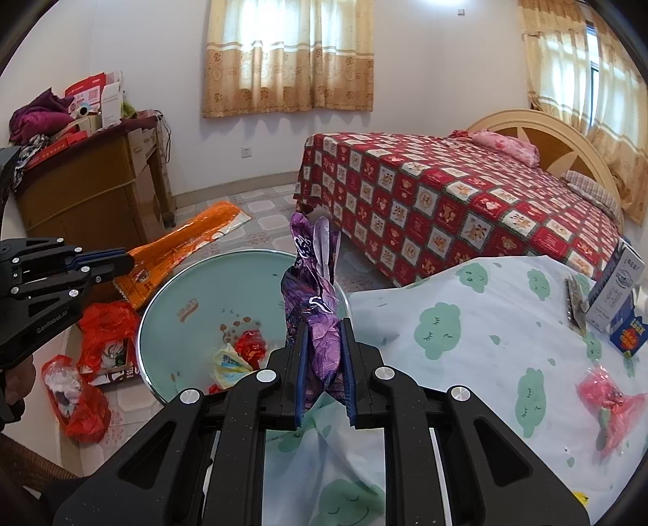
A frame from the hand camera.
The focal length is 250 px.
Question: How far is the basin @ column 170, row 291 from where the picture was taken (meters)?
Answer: 0.259 metres

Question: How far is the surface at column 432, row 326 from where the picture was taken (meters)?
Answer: 0.207 metres

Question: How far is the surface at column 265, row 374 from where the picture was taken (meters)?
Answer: 0.074 metres

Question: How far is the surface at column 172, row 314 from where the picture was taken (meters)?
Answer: 0.264 metres

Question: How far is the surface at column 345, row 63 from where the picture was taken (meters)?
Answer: 1.685 metres

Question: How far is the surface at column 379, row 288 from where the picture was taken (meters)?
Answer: 1.144 metres

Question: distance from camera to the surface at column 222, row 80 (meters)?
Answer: 1.368 metres

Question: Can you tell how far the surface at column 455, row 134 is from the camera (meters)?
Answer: 1.847 metres

